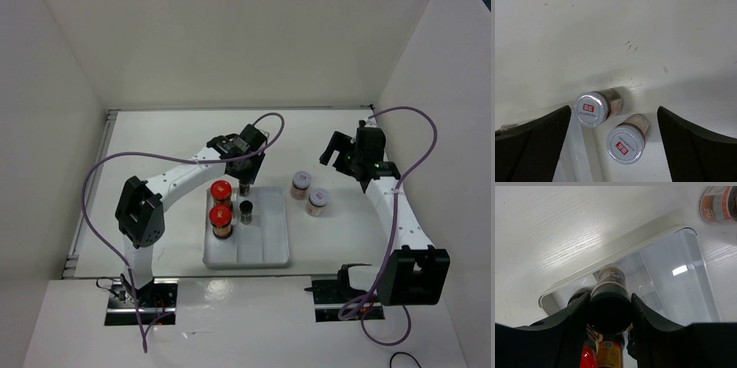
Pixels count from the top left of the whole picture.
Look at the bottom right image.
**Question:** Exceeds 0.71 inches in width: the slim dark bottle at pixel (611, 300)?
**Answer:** Yes

